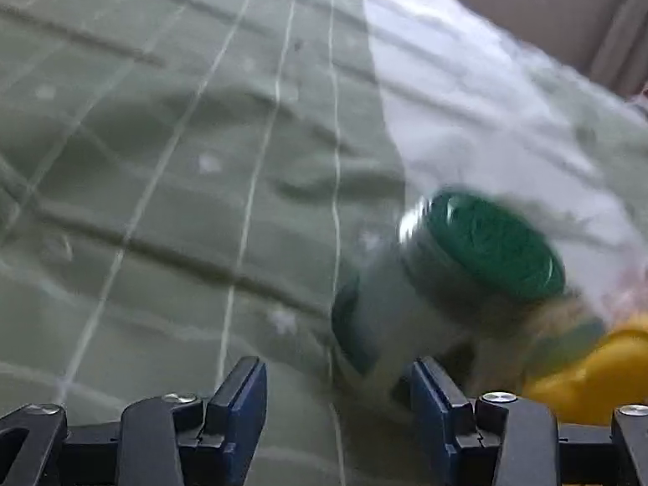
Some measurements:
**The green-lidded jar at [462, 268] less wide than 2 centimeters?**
No

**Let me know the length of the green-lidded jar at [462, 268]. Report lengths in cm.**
9.6

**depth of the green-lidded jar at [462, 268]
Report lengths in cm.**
21.7

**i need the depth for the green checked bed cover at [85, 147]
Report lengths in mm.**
280

